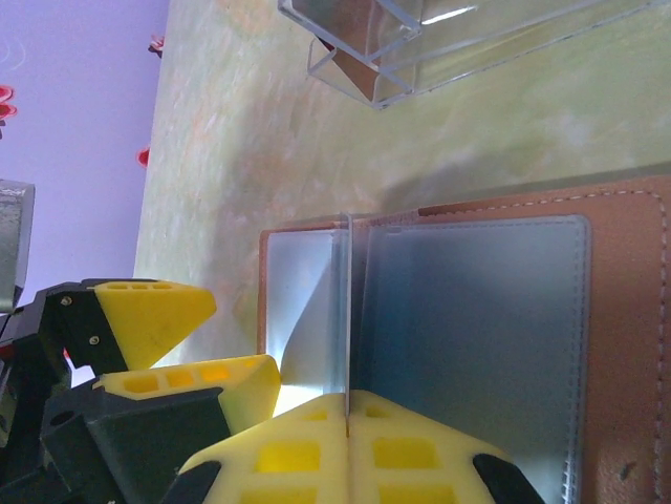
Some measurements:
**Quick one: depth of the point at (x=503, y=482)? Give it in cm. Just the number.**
5.7

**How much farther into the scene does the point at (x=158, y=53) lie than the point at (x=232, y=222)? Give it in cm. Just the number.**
38.2

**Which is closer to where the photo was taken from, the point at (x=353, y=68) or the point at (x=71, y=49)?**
point at (x=353, y=68)

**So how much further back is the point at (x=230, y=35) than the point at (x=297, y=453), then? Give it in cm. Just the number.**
23.4

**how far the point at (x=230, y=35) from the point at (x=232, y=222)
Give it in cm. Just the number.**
15.5

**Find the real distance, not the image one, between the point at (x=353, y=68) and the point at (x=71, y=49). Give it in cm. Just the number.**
63.9

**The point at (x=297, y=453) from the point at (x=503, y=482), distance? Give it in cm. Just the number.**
3.4

